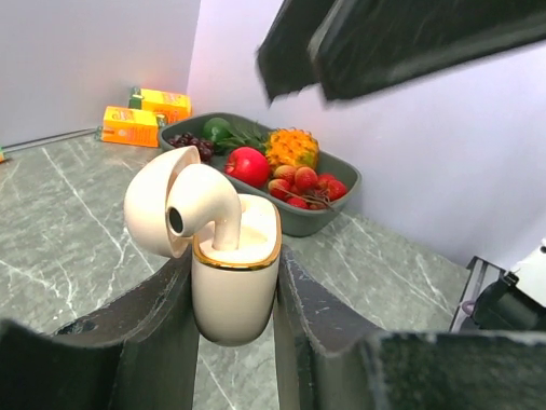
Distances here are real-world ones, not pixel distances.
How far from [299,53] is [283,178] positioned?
0.59 meters

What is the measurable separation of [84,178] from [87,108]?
0.21m

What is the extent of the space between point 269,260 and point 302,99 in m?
0.79

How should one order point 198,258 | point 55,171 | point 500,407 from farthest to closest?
point 55,171
point 198,258
point 500,407

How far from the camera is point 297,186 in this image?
70.0cm

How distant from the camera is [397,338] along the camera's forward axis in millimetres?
35

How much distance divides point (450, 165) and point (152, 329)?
753 millimetres

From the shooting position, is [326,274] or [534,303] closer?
[534,303]

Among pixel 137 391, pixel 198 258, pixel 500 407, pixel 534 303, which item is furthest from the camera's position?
pixel 534 303

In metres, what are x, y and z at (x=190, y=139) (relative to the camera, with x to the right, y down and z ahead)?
(-0.154, -0.122, 0.782)

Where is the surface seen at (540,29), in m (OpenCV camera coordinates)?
(0.057, -0.037, 0.091)

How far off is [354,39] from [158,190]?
53 millimetres

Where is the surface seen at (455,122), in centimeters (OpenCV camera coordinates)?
(30.7, -13.9, 71.8)

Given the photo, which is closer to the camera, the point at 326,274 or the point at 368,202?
the point at 326,274

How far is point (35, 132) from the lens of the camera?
756 millimetres

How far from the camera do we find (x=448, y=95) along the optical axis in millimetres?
710

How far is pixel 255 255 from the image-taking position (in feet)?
0.33

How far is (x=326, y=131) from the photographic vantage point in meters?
0.85

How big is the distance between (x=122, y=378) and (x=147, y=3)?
883 millimetres

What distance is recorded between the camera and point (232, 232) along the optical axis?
10.1cm

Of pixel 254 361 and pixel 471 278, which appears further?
pixel 471 278

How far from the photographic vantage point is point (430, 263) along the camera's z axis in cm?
72.1

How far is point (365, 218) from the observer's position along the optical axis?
800mm
